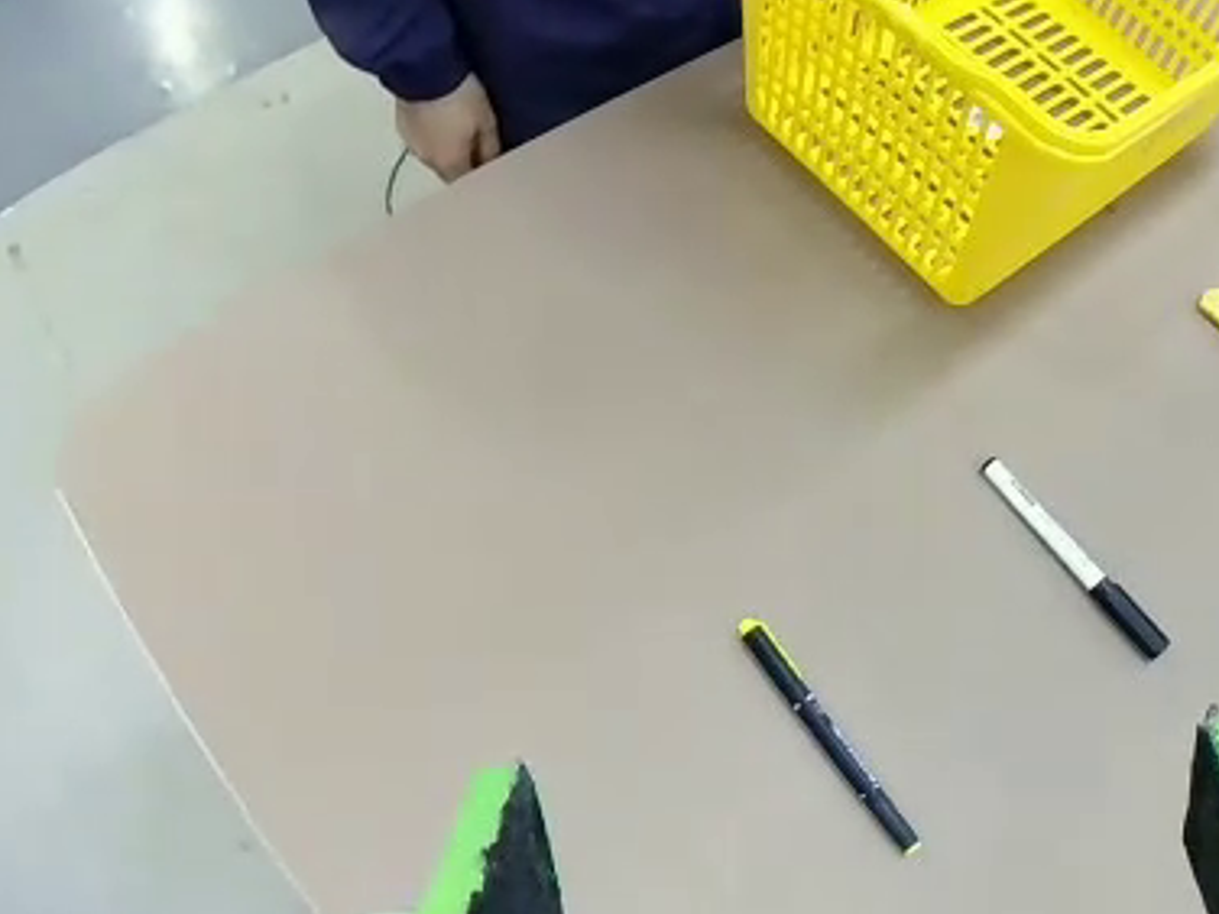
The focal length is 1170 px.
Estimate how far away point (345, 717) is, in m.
0.497
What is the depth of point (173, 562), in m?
0.515
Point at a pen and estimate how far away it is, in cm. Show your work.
Pixel: (828, 734)
Endpoints: (743, 620), (914, 849)
Size in the image = √((914 − 743)² + (849 − 620)²) = 286 px
Physical size ≈ 13.4 cm
Depth = focal length × physical size ÷ size in the image = 1170 × 13.4 ÷ 286 = 54.8 cm
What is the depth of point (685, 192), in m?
0.674
